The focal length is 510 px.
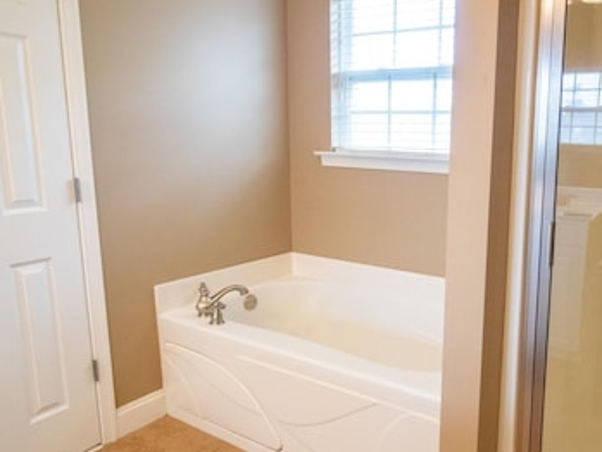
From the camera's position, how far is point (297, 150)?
310 centimetres

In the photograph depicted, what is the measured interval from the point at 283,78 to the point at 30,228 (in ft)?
4.99

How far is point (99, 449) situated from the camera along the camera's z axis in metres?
2.42

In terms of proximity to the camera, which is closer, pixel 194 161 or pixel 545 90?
pixel 545 90

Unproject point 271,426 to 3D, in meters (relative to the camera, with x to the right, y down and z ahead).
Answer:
(-0.11, 0.84, 2.15)

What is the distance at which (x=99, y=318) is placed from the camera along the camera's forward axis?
239 cm

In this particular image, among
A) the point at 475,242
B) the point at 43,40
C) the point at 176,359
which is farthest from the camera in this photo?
the point at 176,359

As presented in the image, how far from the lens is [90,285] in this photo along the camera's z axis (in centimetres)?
236

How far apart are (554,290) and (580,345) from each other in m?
0.47

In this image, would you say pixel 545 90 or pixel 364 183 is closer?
pixel 545 90

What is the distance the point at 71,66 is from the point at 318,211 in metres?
1.41

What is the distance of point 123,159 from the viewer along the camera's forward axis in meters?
2.42

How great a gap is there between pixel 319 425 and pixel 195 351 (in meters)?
0.74

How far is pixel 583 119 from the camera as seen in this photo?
68.5 inches

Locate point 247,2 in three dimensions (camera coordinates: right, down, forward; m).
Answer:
(-0.25, -1.17, 2.79)

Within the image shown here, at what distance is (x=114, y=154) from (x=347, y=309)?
140 cm

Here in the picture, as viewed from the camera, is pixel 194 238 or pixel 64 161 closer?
pixel 64 161

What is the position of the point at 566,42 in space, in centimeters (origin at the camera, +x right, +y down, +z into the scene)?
(78, -54, 137)

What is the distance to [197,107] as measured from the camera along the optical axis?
266 centimetres

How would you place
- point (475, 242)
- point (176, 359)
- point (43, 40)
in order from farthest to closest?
point (176, 359)
point (43, 40)
point (475, 242)

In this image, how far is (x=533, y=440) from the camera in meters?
1.49

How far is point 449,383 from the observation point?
1.42 meters

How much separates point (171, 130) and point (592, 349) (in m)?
2.15
